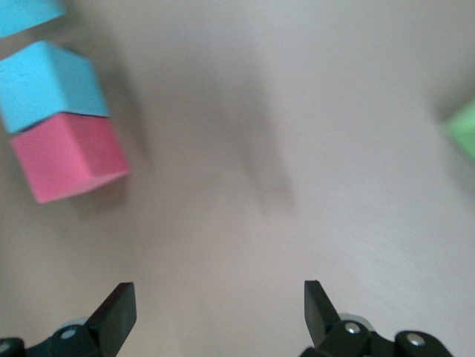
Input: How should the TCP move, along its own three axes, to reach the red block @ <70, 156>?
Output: Left by 12.9 cm, up by 7.0 cm and forward by 8.5 cm.
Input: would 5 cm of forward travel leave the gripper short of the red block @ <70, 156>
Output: Yes.
